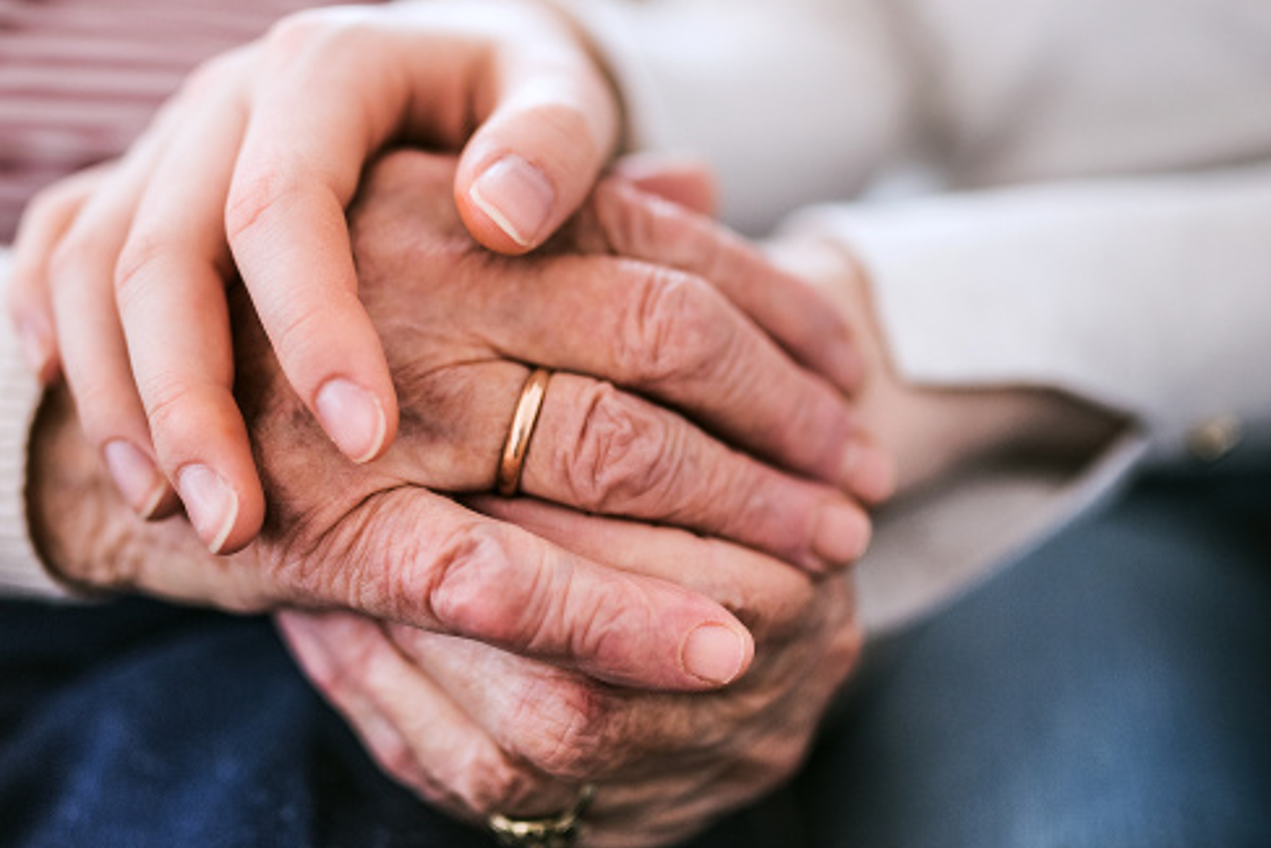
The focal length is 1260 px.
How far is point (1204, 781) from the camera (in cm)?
21.6
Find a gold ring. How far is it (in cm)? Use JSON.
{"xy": [520, 431], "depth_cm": 18.4}
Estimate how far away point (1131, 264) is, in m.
0.25
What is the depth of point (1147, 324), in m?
0.24
